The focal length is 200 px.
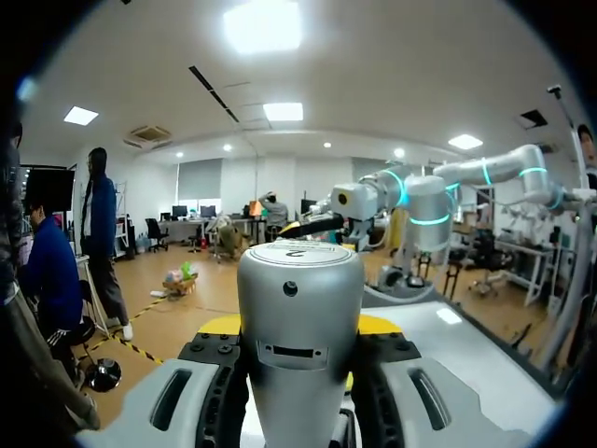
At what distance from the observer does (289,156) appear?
468.6 centimetres

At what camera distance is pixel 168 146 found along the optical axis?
134.05 inches

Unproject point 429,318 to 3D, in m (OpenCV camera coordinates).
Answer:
(0.360, 0.250, 0.440)

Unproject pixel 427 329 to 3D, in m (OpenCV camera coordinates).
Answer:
(0.324, 0.255, 0.395)

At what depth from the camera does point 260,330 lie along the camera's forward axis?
2.58 inches

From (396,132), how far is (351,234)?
389.0 centimetres

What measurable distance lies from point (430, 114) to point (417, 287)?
2.62 meters

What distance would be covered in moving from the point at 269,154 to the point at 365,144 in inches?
92.31

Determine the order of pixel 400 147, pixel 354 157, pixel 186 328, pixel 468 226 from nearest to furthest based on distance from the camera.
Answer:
pixel 186 328, pixel 468 226, pixel 400 147, pixel 354 157

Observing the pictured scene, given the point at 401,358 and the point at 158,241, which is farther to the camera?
the point at 158,241

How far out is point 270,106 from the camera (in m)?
2.54

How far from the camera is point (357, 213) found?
0.36 metres

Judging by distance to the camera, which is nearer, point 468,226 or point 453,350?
point 453,350

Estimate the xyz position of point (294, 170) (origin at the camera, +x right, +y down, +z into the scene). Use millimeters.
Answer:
(-226, -1502, 4722)

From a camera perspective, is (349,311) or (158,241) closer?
(349,311)

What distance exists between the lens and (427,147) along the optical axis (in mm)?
3576

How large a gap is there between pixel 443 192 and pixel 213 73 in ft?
8.12

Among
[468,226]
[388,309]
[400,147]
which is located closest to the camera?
[388,309]

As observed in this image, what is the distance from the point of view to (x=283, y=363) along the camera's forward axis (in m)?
0.06

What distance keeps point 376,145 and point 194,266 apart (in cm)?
451.1

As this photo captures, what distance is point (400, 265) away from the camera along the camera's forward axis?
2143mm

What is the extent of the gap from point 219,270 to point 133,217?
9.434 feet

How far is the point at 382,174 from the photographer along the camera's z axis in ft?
1.43
